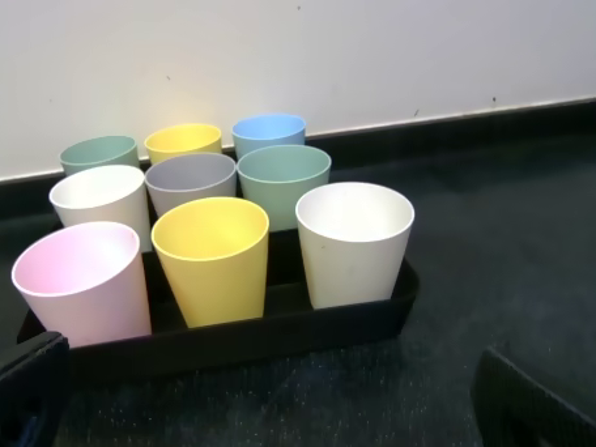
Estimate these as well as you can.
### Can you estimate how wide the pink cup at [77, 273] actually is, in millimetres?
68 mm

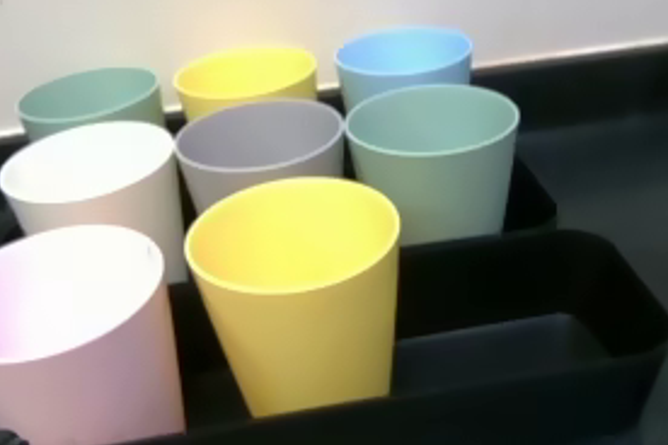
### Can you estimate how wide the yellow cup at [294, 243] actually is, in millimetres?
64 mm

